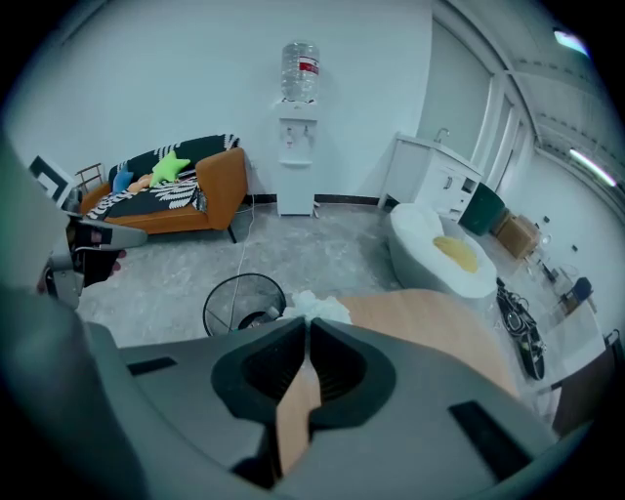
Pick the nearer of pixel (x=359, y=229) and pixel (x=229, y=249). -> pixel (x=229, y=249)
I'd like the distance from the camera to pixel (x=203, y=134). [inches] Roughly is fine. -> 34 inches
How far does the camera sit from pixel (x=361, y=207) in inches? Roughly is fine. -> 59 inches
i need the depth for pixel (x=344, y=171)
[inches] Roughly is fine. -> 51 inches
what depth is pixel (x=192, y=311) at
[inches] Roughly is fine. -> 22 inches
What's the distance from my viewpoint to pixel (x=285, y=238) in inches? Roughly is fine. -> 39 inches
Now find how far pixel (x=359, y=229) is from pixel (x=192, y=311). [inches] Roughly is fine. -> 48 inches
Pixel (x=344, y=171) is how far from pixel (x=285, y=238) in inches? Roughly is fine. -> 34 inches
